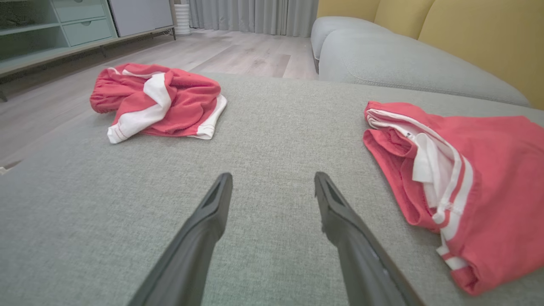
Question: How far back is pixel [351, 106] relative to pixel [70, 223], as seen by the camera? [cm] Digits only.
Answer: 14.2

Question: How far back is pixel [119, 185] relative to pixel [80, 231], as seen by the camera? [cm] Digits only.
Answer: 3.0

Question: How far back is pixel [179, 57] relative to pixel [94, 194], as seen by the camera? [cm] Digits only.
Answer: 172.4

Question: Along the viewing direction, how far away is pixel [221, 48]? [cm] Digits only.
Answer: 223.9

